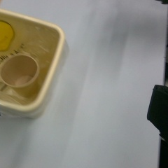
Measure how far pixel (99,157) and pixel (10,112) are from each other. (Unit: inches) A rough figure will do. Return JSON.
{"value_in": 9}
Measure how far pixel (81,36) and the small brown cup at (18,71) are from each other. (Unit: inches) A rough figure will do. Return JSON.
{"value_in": 8}
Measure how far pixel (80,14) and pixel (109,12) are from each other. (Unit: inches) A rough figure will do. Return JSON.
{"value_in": 4}
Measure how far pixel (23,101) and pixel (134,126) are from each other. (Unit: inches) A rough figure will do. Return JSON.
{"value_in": 10}
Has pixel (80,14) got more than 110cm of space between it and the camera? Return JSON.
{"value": false}
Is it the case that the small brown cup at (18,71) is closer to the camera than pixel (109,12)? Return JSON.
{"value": true}
